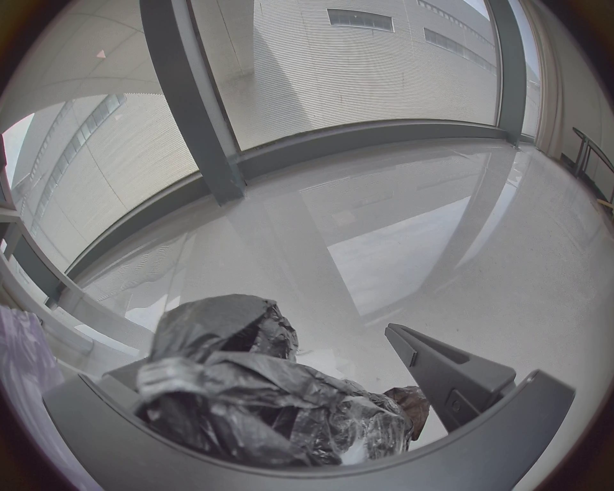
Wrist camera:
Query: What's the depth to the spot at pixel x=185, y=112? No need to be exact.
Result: 20 centimetres.
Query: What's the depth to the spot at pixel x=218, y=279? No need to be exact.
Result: 19 centimetres.
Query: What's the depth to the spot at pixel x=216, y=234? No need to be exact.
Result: 26 centimetres.
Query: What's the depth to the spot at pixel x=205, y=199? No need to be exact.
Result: 38 centimetres.
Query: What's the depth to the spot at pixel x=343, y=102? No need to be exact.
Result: 37 centimetres.
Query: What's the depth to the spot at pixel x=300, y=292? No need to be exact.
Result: 16 centimetres.
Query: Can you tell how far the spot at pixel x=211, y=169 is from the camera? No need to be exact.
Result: 29 centimetres.
